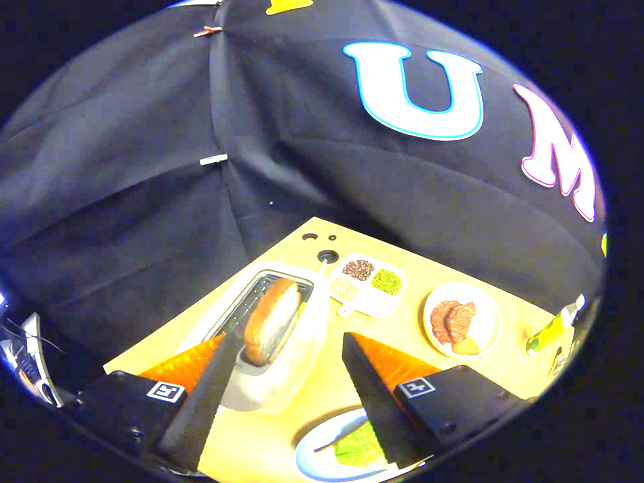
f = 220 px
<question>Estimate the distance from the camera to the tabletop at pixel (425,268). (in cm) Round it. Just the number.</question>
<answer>51</answer>
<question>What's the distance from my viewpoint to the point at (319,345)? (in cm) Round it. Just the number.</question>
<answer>29</answer>
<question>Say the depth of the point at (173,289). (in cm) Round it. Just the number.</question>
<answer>68</answer>
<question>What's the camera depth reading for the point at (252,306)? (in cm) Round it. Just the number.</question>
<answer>24</answer>
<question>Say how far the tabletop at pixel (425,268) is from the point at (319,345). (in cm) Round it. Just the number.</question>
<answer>36</answer>
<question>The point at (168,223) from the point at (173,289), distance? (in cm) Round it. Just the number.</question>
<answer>30</answer>
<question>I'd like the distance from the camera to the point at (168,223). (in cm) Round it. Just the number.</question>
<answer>61</answer>
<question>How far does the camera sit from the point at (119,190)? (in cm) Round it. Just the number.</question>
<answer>41</answer>
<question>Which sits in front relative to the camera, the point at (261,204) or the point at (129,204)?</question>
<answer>point at (129,204)</answer>
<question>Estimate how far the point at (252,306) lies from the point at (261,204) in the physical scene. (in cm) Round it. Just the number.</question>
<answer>70</answer>
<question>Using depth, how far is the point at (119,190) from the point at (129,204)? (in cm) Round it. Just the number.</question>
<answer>7</answer>
